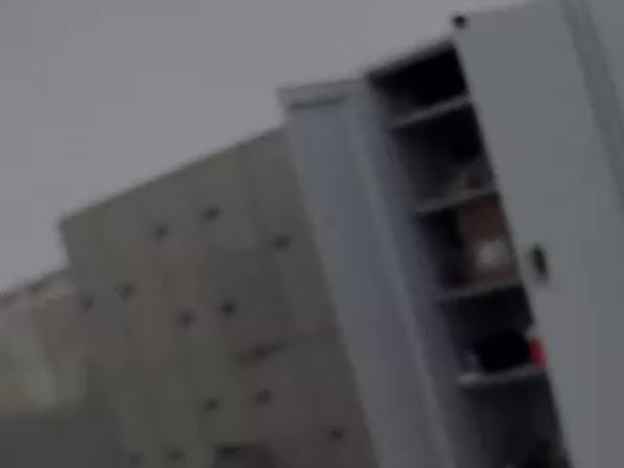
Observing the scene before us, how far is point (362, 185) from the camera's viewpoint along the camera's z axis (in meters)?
4.332

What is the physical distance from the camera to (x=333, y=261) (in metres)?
4.180

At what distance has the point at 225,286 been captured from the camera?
513.5 centimetres

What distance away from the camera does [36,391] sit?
618.3 cm

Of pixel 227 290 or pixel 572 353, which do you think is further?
pixel 227 290

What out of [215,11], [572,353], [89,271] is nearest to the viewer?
[572,353]

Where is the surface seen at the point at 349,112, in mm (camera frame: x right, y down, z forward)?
(141, -460, 4366)

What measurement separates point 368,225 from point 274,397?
110.8 centimetres

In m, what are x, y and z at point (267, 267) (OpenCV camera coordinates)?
(-0.187, 0.142, 4.951)

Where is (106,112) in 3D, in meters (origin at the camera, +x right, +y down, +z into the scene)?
(-1.008, -0.605, 5.595)

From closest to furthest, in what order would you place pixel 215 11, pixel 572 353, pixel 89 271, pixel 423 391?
pixel 572 353, pixel 423 391, pixel 215 11, pixel 89 271

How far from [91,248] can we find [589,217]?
9.254 feet

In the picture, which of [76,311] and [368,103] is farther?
[76,311]

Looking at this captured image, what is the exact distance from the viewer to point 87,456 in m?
5.998

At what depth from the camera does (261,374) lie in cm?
507.2

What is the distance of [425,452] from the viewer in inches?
169.68

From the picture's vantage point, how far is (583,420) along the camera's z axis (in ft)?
12.004

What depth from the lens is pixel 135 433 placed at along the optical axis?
5.738 metres

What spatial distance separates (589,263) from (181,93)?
224.4cm

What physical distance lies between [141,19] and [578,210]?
251.0 centimetres

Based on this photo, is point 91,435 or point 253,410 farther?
point 91,435

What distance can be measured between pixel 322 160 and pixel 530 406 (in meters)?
1.330

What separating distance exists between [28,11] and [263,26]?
168.7 centimetres
